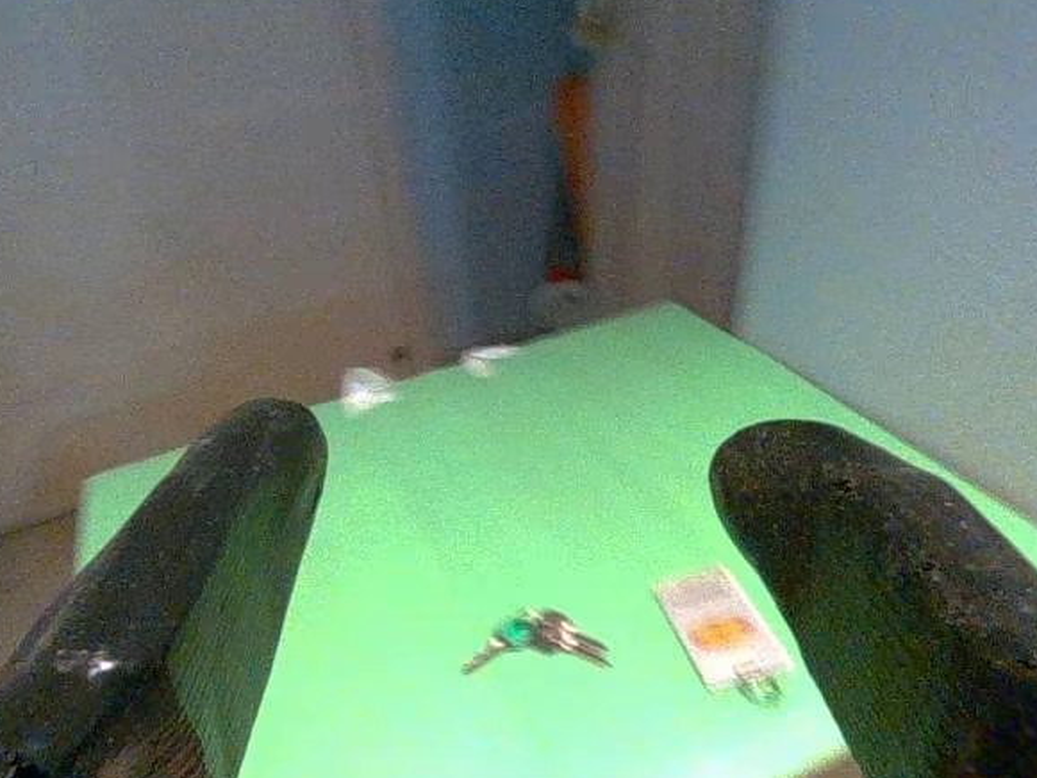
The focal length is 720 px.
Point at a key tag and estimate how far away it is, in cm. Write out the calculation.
Position in the image: (732, 648)
Endpoints: (692, 574), (767, 706)
Apparent span = √((767 − 692)² + (706 − 574)²) = 152 px
Physical span ≈ 8.5 cm
Distance = focal length × physical span ÷ apparent span = 720 × 8.5 ÷ 152 = 40.3 cm
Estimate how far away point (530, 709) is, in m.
0.382
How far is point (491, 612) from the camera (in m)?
0.437
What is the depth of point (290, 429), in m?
0.092
